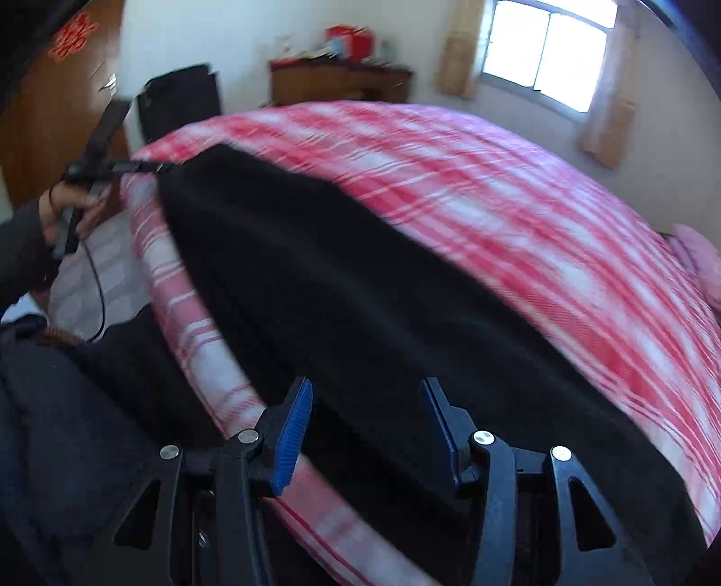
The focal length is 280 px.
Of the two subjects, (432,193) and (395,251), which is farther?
(432,193)

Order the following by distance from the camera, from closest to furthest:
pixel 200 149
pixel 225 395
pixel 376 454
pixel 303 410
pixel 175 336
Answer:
1. pixel 303 410
2. pixel 376 454
3. pixel 225 395
4. pixel 175 336
5. pixel 200 149

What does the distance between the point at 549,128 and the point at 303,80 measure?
72.94 inches

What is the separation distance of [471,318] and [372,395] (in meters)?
0.09

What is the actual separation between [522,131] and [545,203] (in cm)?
194.3

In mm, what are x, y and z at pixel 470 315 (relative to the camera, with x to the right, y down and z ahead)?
(77, 4, 186)

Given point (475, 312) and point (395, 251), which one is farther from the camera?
point (395, 251)

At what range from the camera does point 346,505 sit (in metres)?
0.11

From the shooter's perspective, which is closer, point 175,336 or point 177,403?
point 177,403

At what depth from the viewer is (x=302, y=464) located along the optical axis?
0.411 ft

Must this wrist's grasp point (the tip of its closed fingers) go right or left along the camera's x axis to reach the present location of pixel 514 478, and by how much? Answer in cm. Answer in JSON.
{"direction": "right", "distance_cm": 3.8}

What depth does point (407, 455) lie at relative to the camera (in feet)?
0.41

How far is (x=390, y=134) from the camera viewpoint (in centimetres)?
50.4

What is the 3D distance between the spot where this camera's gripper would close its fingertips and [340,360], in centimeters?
3.2

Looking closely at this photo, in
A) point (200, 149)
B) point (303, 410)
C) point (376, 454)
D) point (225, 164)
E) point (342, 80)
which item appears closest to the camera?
point (303, 410)

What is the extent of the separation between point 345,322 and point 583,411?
7.09 inches

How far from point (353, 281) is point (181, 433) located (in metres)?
0.17

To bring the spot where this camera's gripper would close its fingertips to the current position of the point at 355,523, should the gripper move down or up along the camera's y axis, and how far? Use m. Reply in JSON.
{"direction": "down", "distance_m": 0.066}

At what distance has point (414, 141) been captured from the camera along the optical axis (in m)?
0.49

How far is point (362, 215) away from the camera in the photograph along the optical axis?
9.56 inches

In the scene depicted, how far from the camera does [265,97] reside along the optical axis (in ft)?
5.51

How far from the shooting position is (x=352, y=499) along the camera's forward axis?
0.369ft

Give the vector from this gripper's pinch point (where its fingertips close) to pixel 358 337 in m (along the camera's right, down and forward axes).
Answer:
(-0.003, -0.020, 0.038)

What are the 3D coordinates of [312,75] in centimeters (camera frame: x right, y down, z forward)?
(-33.2, -159.2, 135.1)

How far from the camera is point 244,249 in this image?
8.29 inches

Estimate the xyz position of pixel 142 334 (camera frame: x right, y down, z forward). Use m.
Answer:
(-0.204, 0.023, 0.199)

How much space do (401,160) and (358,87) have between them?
196.7 centimetres
